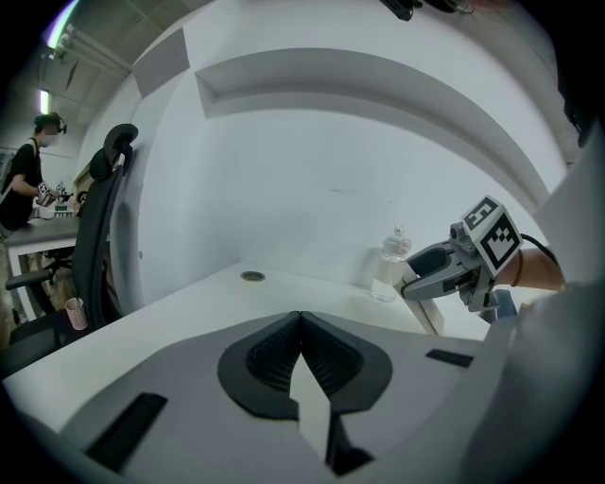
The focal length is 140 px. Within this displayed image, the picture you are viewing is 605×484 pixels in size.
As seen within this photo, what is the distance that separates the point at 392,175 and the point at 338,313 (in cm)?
42.4

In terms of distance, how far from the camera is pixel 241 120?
0.404 m

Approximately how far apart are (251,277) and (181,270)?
15.25 inches

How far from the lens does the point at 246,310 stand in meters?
0.230

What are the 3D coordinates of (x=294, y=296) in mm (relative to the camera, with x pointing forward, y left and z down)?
(315, 15, 123)

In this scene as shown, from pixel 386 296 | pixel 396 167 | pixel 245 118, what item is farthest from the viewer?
pixel 245 118

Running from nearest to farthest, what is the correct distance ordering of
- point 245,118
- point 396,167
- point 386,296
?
point 386,296, point 396,167, point 245,118

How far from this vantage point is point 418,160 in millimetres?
354

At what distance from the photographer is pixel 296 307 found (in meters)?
0.271

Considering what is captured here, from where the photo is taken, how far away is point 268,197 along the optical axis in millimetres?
429

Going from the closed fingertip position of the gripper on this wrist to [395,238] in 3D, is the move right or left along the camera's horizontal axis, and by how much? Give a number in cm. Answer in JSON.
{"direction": "right", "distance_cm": 23.2}

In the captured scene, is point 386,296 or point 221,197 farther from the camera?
point 221,197

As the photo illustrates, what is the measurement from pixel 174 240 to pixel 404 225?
2.651ft

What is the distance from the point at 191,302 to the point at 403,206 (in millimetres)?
584

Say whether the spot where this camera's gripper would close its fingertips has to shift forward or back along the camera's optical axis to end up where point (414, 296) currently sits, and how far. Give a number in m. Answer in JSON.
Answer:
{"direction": "forward", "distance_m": 0.051}

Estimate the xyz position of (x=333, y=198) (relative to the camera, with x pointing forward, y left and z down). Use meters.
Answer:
(0.408, -0.095, -0.130)

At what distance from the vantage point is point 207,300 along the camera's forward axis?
0.742ft

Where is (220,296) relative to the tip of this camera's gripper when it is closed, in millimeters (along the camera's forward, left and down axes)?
(140, 167, 53)

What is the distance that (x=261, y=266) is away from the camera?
46.3cm

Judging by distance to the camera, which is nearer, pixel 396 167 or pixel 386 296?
pixel 386 296

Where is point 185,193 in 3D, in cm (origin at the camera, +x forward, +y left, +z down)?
(44.4, 44.3, -19.0)

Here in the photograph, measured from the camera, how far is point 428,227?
1.242 ft

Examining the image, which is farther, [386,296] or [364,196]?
[364,196]

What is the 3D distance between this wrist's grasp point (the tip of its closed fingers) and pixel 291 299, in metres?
0.206

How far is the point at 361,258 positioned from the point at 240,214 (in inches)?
16.34

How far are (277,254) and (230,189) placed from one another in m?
0.276

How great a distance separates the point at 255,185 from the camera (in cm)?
43.0
